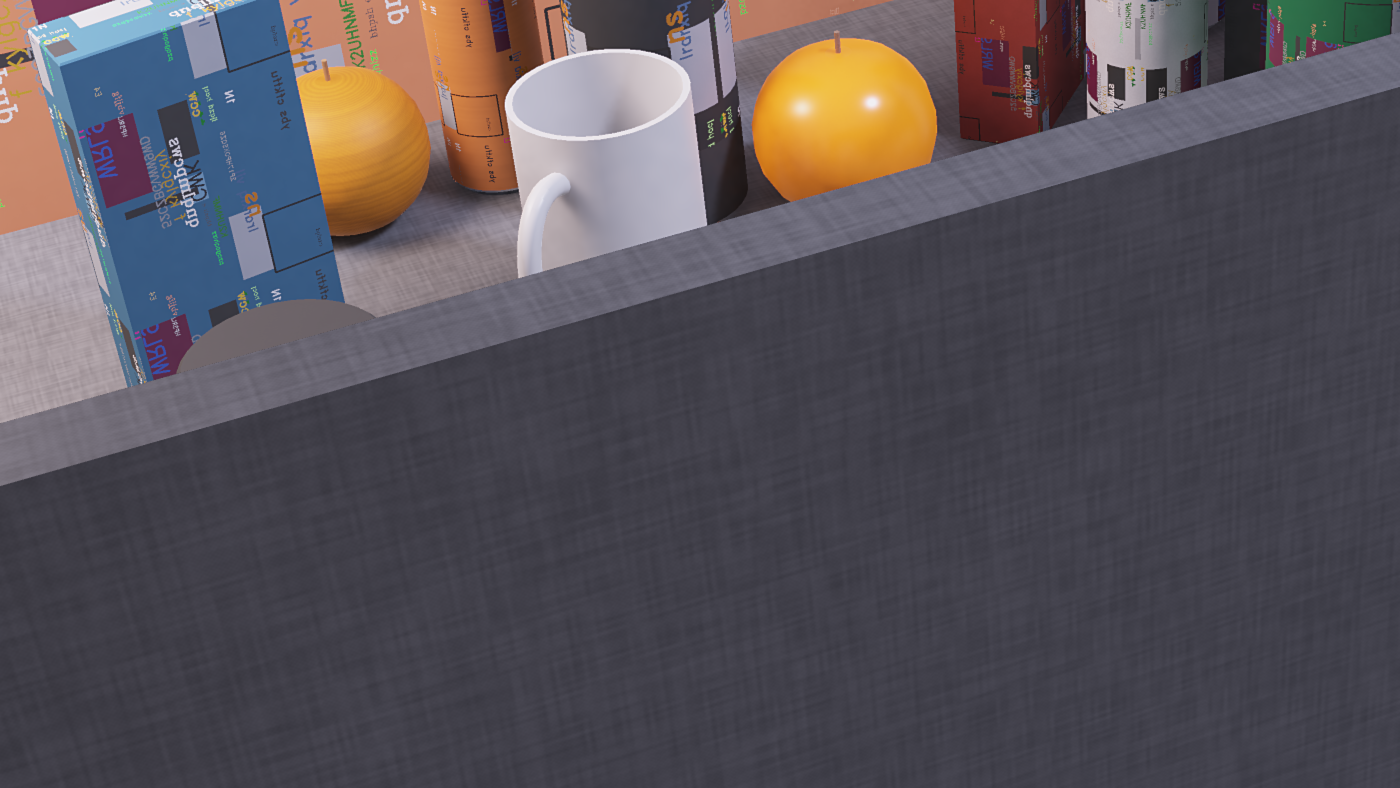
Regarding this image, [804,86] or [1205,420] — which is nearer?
[1205,420]

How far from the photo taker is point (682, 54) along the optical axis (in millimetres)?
1130

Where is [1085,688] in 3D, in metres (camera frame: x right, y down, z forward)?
(0.087, 0.067, 0.577)

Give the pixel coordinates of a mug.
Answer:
(603,172)

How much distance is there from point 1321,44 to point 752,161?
292 mm

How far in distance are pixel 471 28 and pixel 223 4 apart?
189mm

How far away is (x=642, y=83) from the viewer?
109.9cm

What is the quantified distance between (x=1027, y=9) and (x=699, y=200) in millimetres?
196

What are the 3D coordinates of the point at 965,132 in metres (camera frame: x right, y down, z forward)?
(0.127, -0.125, 1.221)

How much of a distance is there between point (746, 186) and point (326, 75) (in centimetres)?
20.2

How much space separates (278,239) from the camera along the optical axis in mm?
1058

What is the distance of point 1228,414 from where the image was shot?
21.57 inches

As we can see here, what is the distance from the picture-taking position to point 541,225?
103.3 centimetres

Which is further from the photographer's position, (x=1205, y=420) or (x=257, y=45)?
(x=257, y=45)

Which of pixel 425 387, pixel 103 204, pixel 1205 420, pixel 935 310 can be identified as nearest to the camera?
pixel 425 387

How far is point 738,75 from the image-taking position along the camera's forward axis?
4.265 feet

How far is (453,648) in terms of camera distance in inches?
19.98

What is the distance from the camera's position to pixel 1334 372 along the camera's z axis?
0.552 metres
